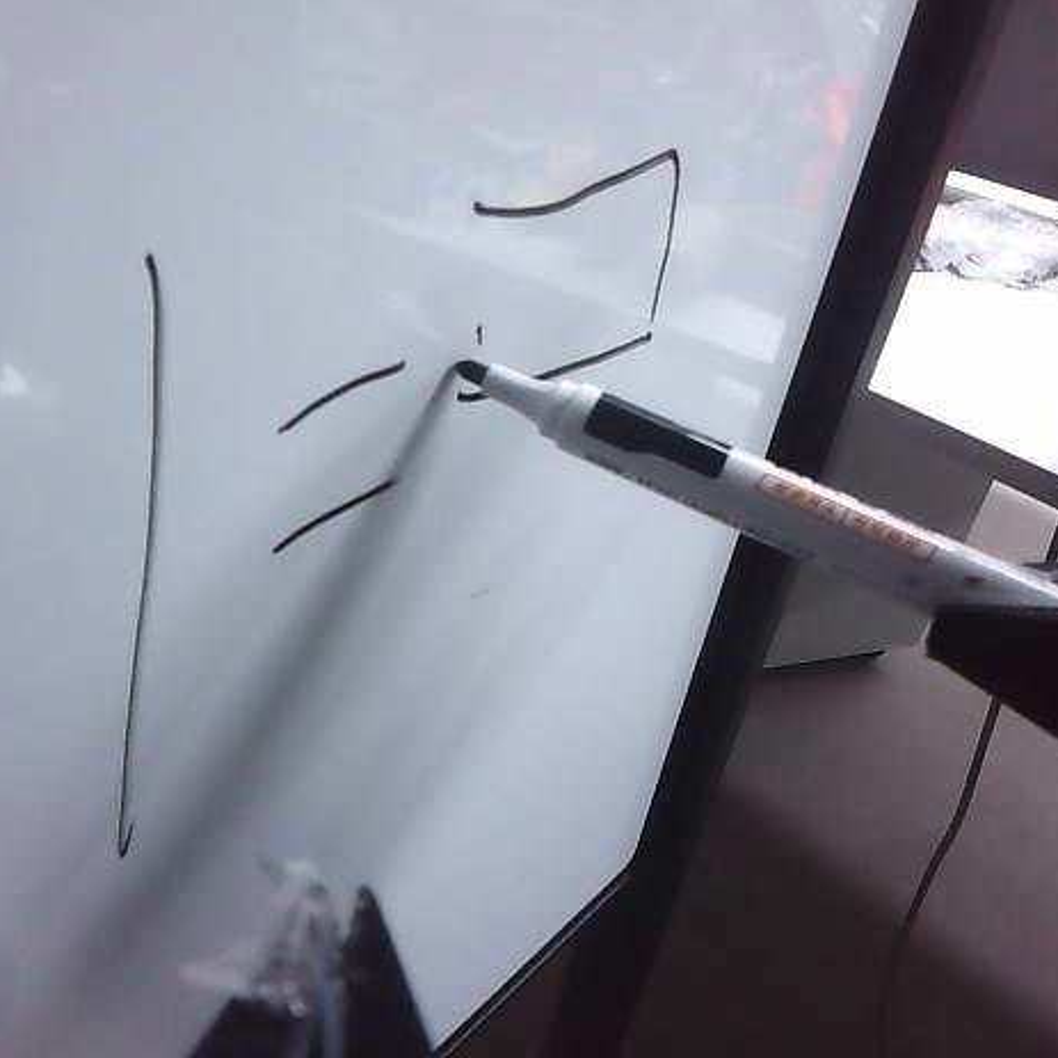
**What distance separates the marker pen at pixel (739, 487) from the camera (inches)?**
Close to 8.1 in.

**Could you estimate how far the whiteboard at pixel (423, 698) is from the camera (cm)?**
I'd estimate 28.3 cm.

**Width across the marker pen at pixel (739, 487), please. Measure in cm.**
About 1.4 cm across.

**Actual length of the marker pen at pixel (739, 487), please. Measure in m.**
My estimate is 0.118 m.

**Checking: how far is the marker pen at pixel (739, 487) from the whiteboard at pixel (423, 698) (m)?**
My estimate is 0.115 m.

